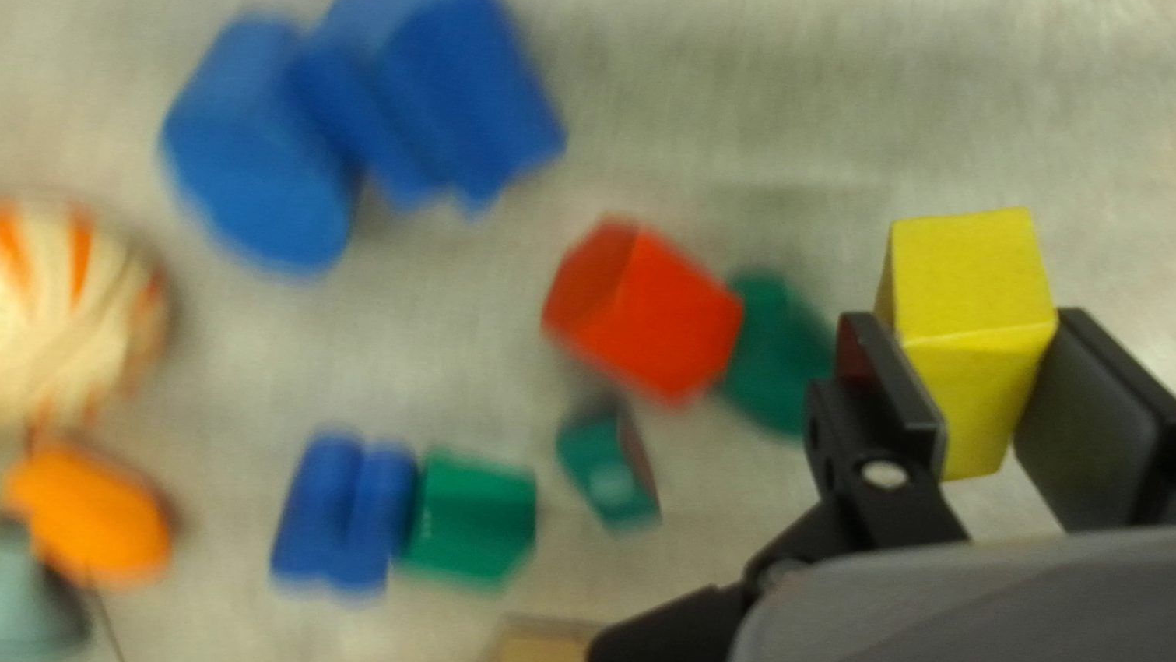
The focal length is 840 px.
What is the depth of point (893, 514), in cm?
10.7
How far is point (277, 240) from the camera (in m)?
0.173
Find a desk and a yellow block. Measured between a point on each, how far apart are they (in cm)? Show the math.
Desk: at (1170, 120), depth: about 21.5 cm
Yellow block: at (969, 301), depth: about 14.8 cm
Gap in the image plane: about 9.2 cm
Depth gap = 21.5 - 14.8 = 6.7 cm
Straight-line distance = sqrt(gap in the image plane^2 + depth gap^2) = sqrt(9.2^2 + 6.7^2) = 11.4 cm
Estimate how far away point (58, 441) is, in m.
0.271
